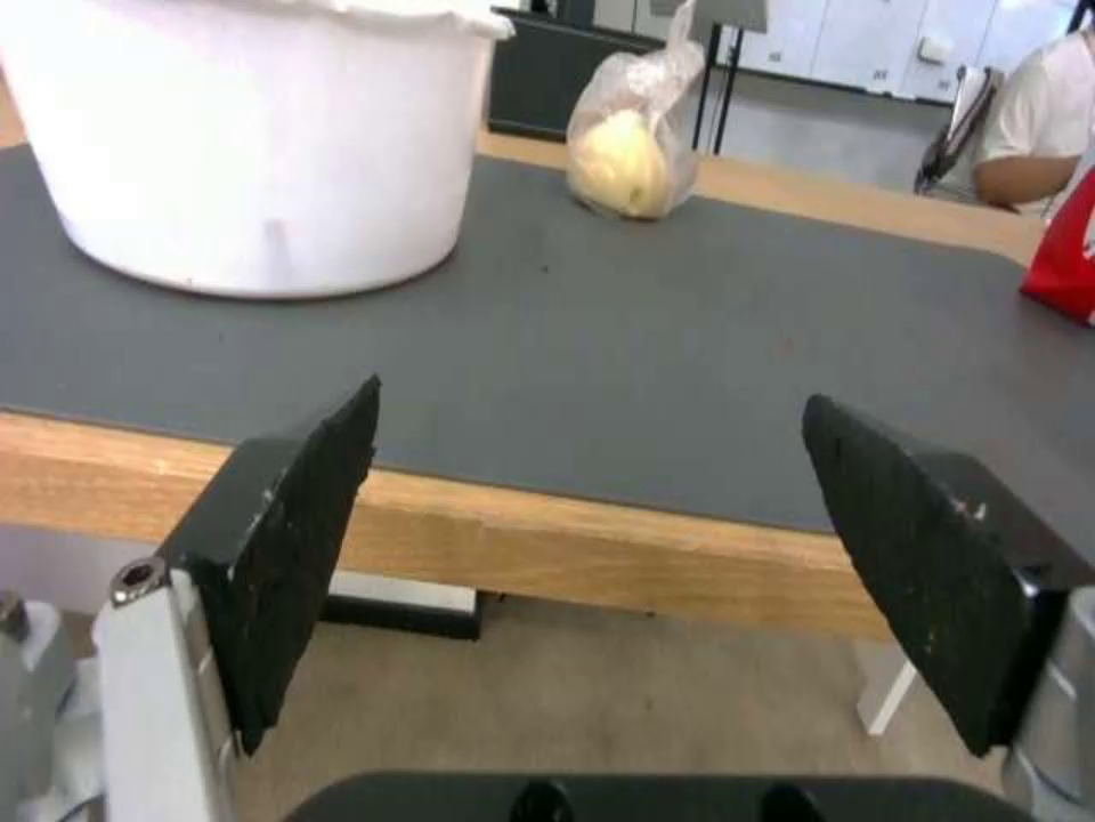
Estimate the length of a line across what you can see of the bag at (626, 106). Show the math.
Physical size ≈ 8.3 cm
Edges: (578, 103), (686, 110)
Apparent size = √((686 − 578)² + (110 − 103)²) = 108 px
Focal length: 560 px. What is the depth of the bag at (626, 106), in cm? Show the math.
Depth = focal length × physical size / apparent size = 560 × 8.3 / 108 = 43.0 cm
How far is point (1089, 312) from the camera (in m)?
0.413
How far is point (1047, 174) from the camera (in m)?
1.609
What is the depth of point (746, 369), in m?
0.284
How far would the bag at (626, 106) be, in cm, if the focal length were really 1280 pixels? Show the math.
Depth = focal length × physical size / apparent size = 1280 × 8.3 / 108 = 98.4 cm
